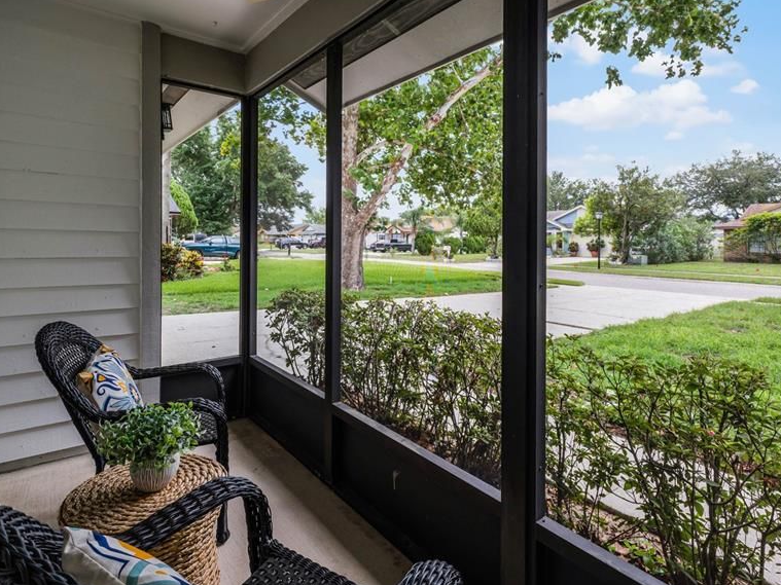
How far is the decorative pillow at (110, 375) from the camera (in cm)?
214.8
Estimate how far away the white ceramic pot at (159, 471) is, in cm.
171.5
